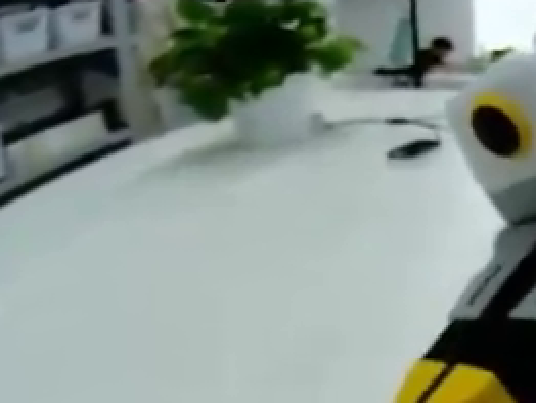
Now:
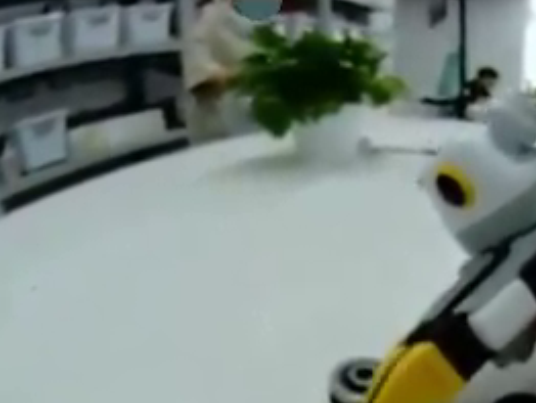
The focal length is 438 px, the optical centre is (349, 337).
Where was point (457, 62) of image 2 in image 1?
[408, 28]
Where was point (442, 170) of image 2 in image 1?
[487, 103]
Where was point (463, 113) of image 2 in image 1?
[420, 82]
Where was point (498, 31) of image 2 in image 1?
out of view
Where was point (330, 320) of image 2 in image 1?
[291, 383]
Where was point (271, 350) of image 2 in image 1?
out of view
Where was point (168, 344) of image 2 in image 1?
out of view
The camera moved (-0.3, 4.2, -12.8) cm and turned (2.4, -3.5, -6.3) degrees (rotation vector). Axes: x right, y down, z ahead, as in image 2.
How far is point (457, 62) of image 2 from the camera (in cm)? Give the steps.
In image 1: (408, 28)
Lens distortion: too large to triangulate
Estimated depth: about 178.6 cm
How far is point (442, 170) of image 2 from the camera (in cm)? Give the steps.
In image 1: (487, 103)
Lens distortion: too large to triangulate
Estimated depth: about 23.2 cm
